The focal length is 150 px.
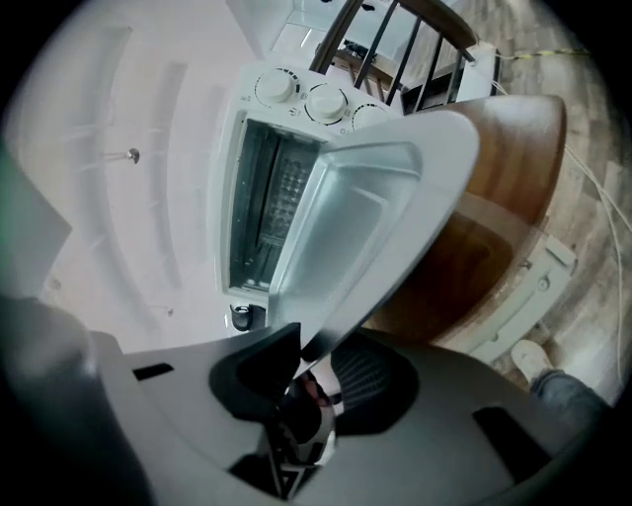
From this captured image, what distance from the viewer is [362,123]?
14.9 centimetres

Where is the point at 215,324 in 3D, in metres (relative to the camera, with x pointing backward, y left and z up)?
(-4.336, 3.493, -2.658)

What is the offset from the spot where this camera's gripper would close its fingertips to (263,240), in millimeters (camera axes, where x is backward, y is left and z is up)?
(-381, 169, 82)

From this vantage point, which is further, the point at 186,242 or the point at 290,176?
the point at 186,242

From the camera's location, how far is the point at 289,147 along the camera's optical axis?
0.359 meters

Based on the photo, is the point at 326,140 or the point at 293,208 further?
the point at 293,208

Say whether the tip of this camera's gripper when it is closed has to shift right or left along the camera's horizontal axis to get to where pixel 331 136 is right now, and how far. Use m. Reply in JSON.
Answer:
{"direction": "right", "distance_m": 0.028}

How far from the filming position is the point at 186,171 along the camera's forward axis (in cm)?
259.2

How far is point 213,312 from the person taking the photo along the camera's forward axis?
4.337 m

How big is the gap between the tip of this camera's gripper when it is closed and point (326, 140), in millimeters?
211

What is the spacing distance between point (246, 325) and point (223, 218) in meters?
1.135

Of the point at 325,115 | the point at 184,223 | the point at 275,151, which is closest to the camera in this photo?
the point at 325,115

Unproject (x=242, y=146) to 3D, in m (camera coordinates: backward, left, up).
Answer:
(-0.169, 0.100, 0.141)

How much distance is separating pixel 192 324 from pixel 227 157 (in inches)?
218.83

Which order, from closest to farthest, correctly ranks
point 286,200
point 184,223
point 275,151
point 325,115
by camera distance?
point 325,115 < point 275,151 < point 286,200 < point 184,223

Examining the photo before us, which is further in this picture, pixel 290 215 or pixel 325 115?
pixel 290 215

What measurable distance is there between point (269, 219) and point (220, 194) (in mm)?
282

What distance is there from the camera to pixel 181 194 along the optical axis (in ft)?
8.975

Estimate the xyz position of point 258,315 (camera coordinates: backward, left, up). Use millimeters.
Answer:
(-968, 404, -474)

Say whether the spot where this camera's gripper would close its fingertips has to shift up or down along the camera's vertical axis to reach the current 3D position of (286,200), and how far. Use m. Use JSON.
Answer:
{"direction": "up", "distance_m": 0.205}

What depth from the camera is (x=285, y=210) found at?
1.509 feet

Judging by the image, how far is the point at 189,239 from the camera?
11.364ft

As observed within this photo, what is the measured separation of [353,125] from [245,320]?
4.090 feet

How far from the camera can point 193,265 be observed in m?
3.737

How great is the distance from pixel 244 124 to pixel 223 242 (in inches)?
7.34

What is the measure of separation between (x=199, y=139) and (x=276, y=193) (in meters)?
4.123

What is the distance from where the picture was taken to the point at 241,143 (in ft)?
0.541
